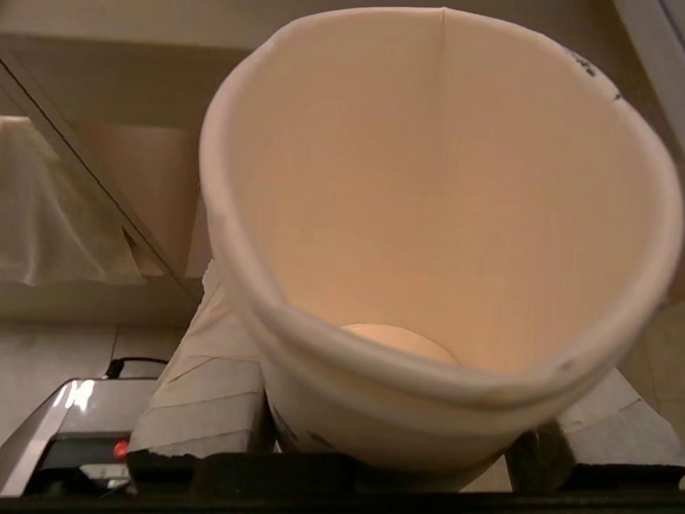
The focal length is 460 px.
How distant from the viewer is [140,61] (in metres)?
0.31

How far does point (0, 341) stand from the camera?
108.3cm

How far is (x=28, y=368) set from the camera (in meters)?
1.07

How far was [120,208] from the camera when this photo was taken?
53.2 cm

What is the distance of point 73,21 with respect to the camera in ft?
0.96

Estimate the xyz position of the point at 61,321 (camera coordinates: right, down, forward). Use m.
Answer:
(-0.657, 0.151, 1.070)

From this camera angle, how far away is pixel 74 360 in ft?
3.55

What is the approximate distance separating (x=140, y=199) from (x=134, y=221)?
0.101ft

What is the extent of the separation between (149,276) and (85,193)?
0.16 meters

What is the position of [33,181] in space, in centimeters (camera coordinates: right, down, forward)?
(-42.8, -10.4, 63.5)

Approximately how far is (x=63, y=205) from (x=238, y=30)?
49.3 cm

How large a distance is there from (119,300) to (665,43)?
2.976 ft

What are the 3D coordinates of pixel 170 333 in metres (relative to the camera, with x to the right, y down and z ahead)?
(-0.416, 0.183, 1.113)

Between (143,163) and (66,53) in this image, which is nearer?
(66,53)

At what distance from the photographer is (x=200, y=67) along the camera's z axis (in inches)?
12.22

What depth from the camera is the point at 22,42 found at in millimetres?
294

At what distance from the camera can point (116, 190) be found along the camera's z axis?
501 mm

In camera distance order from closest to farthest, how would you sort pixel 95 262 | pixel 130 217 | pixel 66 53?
pixel 66 53
pixel 130 217
pixel 95 262

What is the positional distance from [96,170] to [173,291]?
39.1 centimetres

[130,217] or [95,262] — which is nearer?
[130,217]

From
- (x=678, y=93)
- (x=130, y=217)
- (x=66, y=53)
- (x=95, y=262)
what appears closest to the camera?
(x=678, y=93)

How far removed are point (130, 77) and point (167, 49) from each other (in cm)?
4.9

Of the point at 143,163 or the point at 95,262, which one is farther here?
the point at 95,262
